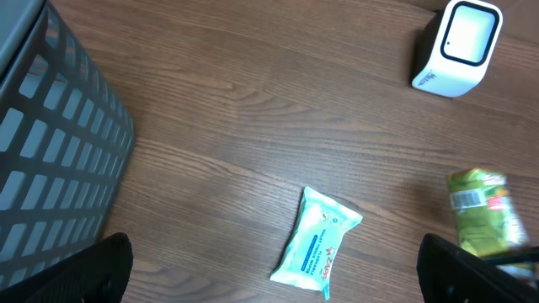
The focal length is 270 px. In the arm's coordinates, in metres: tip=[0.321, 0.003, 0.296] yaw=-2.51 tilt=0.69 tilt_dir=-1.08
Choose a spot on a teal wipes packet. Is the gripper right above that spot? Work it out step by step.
Teal wipes packet: pixel (326, 219)
Going straight down, the gripper lands at: (245, 224)
Offset right in the image ≈ 0.108 m
Offset up in the image ≈ 0.007 m
Image right, in the arm's axes = (cos(yaw), sin(yaw)) = (cos(-2.51), sin(-2.51)) = (-0.807, -0.590)
Image up, in the arm's axes = (-sin(yaw), cos(yaw)) = (0.590, -0.807)
Move = offset right · image right + offset up · image up = 0.108 · (-0.807, -0.590) + 0.007 · (0.590, -0.807) = (-0.083, -0.069) m
New position = tip + move = (0.321, 0.003) + (-0.083, -0.069) = (0.238, -0.066) m
Length of the move = √((-0.083)² + (-0.069)²) = 0.108 m
Lined up (within 0.02 m)? 0.108 ≥ 0.02, so no
